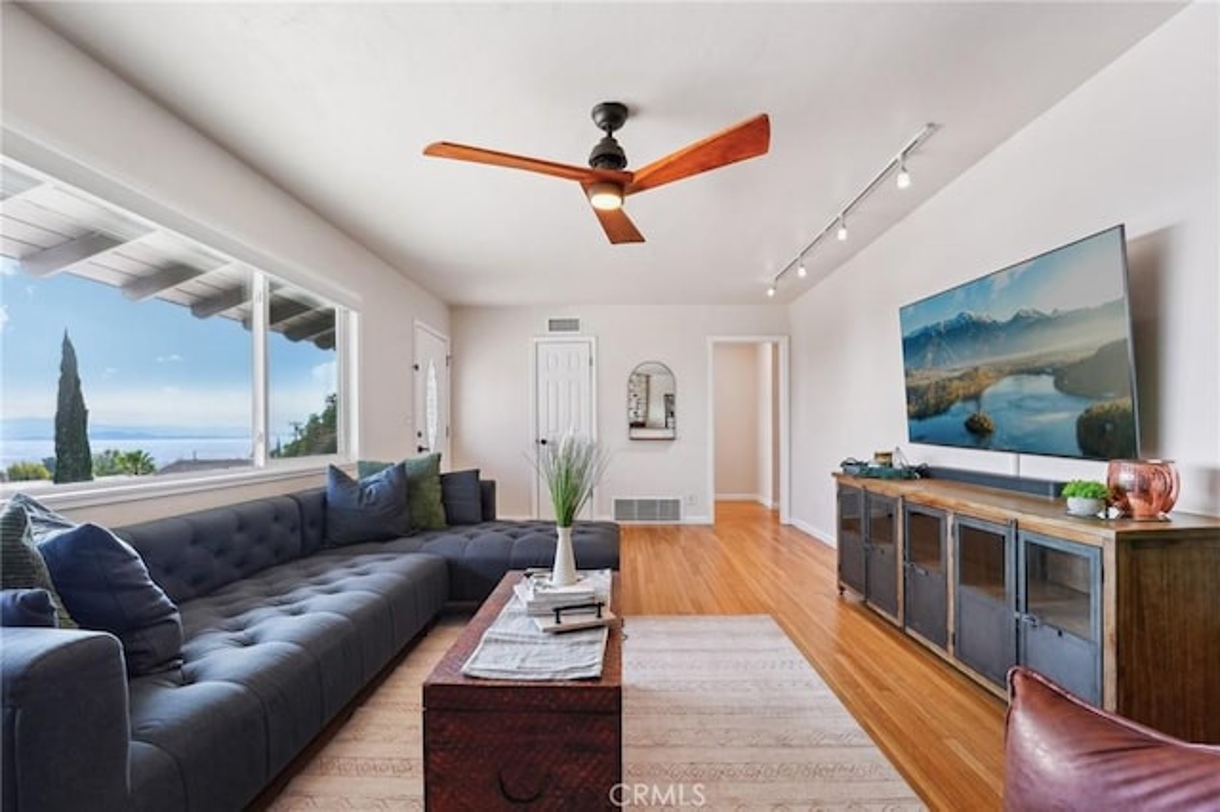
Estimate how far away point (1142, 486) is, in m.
1.761
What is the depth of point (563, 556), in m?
1.972
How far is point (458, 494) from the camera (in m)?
3.707
